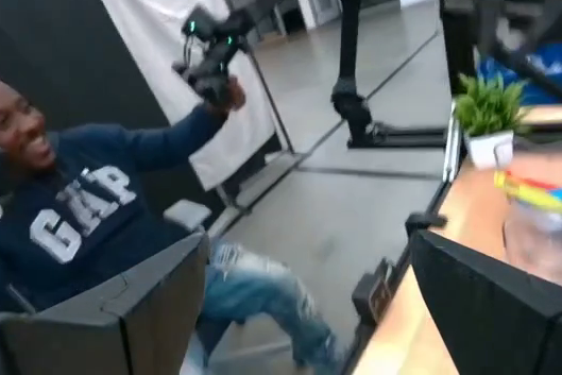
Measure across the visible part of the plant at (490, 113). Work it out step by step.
Real size ≈ 8.8 cm
Endpoints: (490, 80), (490, 134)
Size in pixels = 134 - 80 = 54 px
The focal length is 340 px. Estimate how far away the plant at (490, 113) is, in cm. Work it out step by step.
Depth = focal length × real size / size in pixels = 340 × 8.8 / 54 = 55.4 cm
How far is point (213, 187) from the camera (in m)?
2.454
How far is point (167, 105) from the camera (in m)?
2.217
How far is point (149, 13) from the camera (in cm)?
212.2
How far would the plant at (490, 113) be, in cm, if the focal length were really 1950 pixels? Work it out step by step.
Depth = focal length × real size / size in pixels = 1950 × 8.8 / 54 = 317.8 cm
